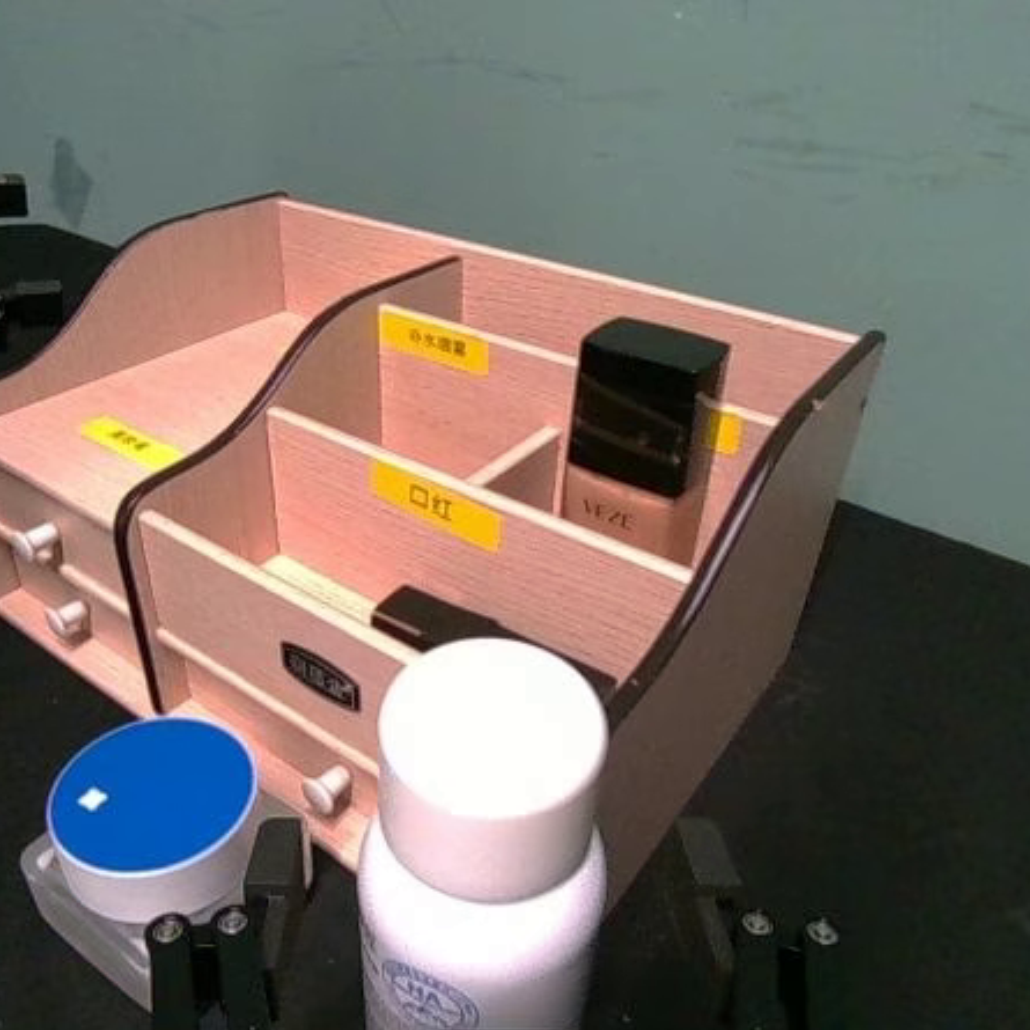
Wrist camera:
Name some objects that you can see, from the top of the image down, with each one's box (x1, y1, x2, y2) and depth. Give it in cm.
1. blue lid jar: [46, 718, 257, 924], 23.0 cm
2. clear plastic tray: [19, 794, 312, 1009], 22.9 cm

